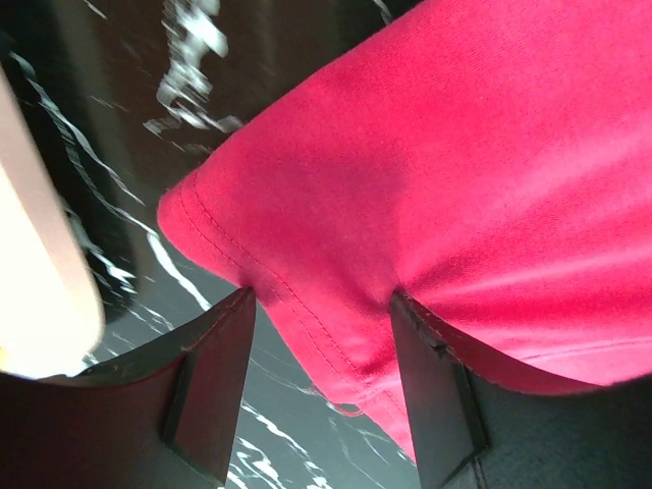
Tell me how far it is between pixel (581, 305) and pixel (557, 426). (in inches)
approx. 3.9 inches

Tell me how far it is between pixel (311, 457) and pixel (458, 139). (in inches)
approx. 8.7 inches

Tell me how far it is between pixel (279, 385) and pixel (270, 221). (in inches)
approx. 4.5 inches

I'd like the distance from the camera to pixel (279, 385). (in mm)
approx. 213 millimeters

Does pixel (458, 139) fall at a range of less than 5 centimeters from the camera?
nope

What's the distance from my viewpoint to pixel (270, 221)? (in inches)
approx. 5.4 inches

